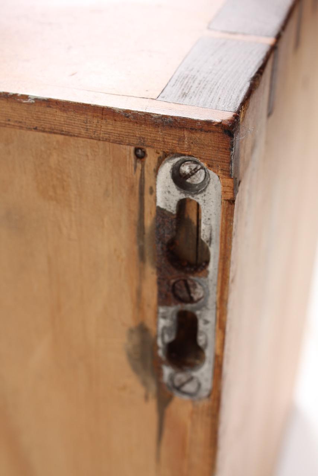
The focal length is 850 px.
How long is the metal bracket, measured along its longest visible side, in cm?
5.9
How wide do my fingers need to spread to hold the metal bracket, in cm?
1.5
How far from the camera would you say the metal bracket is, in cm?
21.0
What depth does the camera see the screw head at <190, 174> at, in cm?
19.5
